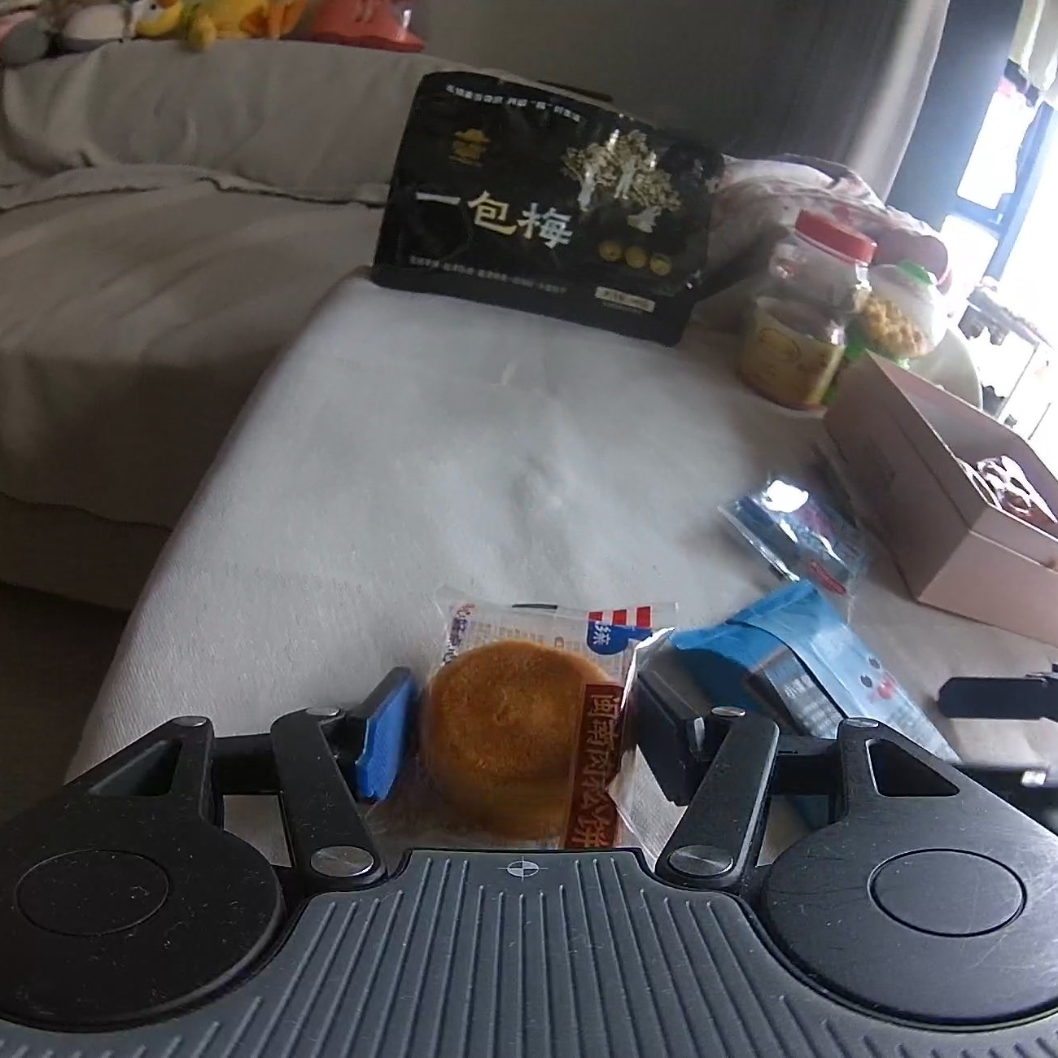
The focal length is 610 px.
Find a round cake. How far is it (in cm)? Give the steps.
Position in the image: (502, 710)
Edges: (423, 707), (573, 756)
Size in pixels = √((573 − 423)² + (756 − 707)²) = 158 px
Actual size ≈ 3.4 cm
Depth = focal length × actual size / size in pixels = 610 × 3.4 / 158 = 13.1 cm
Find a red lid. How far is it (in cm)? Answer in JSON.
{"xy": [814, 225], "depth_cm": 36.2}
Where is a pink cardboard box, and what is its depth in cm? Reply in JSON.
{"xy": [972, 560], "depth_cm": 25.3}
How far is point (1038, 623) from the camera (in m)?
0.275
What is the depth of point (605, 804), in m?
0.117
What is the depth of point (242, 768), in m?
0.089
